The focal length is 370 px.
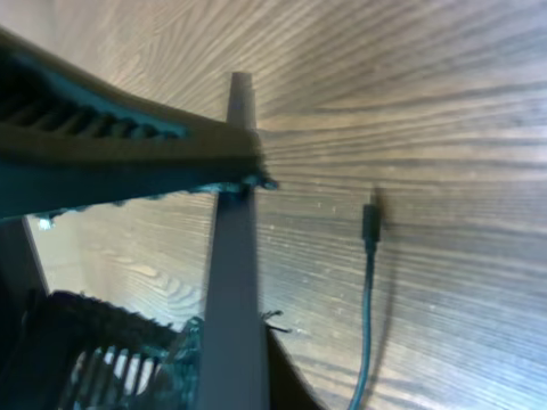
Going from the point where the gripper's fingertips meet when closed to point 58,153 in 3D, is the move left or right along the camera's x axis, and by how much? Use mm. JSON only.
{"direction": "left", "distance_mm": 24}

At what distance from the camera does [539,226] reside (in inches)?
6.44

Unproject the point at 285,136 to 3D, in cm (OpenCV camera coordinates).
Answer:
(0.8, -5.0, 26.9)

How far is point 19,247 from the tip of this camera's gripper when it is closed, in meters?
0.08

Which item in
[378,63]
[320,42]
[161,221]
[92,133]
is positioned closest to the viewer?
[92,133]

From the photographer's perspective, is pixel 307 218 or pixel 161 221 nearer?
pixel 307 218

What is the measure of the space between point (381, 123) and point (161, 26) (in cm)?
30.1

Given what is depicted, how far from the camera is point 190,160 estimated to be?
6.5 centimetres

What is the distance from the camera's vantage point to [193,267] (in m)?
0.40

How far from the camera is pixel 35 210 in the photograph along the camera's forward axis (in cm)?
5.7

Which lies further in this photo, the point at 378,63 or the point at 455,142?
the point at 378,63

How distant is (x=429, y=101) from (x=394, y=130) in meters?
0.02

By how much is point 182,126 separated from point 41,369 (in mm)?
99

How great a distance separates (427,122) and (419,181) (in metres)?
0.03

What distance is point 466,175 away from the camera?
0.597 feet

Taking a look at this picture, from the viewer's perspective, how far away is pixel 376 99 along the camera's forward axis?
0.21 metres

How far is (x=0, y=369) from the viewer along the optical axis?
4.37 inches

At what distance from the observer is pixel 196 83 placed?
0.35 m

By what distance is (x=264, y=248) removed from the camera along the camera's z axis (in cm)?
30.4

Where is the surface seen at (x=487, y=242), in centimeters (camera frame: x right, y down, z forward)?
(9.7, 1.7, 17.9)

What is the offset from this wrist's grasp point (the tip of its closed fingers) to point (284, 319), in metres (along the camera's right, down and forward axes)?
(0.018, 0.056, 0.200)

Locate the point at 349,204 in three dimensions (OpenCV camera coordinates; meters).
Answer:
(0.046, 0.000, 0.234)

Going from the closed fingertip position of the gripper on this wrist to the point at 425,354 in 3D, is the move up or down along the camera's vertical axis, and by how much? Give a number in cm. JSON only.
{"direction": "down", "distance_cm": 4.7}

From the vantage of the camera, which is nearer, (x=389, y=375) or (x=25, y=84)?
(x=25, y=84)

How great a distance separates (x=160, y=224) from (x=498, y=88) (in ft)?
1.27

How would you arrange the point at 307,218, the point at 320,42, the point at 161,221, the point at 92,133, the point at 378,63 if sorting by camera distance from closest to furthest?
the point at 92,133 → the point at 378,63 → the point at 320,42 → the point at 307,218 → the point at 161,221
